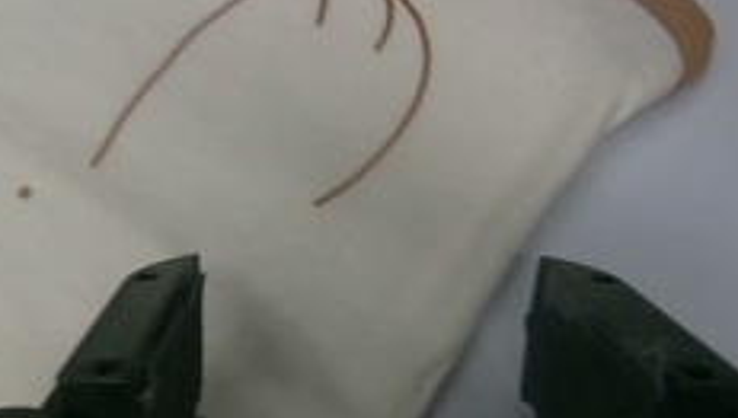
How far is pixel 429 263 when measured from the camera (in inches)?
4.72

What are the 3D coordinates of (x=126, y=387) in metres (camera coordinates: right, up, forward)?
(-0.023, -0.017, 0.063)

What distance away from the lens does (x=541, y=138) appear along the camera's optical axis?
0.134 m

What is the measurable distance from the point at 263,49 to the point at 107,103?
0.033 meters

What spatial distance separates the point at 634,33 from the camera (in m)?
0.148

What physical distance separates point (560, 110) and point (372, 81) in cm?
3.6

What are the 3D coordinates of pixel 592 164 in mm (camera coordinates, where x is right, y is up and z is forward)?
(40, 8, 132)

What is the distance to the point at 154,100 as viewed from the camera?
0.443 ft

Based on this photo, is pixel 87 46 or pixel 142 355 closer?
pixel 142 355

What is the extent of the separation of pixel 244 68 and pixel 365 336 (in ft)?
0.200

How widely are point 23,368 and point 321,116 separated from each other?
0.070 meters

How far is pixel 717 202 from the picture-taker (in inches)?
5.09

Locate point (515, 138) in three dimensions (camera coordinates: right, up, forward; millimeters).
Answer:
(27, 13, 134)

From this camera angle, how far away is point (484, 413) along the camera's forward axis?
0.108m

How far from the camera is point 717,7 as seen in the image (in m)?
0.153

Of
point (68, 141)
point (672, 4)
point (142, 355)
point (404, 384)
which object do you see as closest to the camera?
point (142, 355)

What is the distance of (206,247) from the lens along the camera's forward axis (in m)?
0.119

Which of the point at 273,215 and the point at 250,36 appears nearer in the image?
the point at 273,215

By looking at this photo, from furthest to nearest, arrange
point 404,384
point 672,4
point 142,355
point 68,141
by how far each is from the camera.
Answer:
point 672,4
point 68,141
point 404,384
point 142,355

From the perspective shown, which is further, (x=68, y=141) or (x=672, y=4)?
(x=672, y=4)

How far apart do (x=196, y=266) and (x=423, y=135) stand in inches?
2.26

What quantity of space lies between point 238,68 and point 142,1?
0.029 metres

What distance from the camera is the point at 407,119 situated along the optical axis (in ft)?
0.443
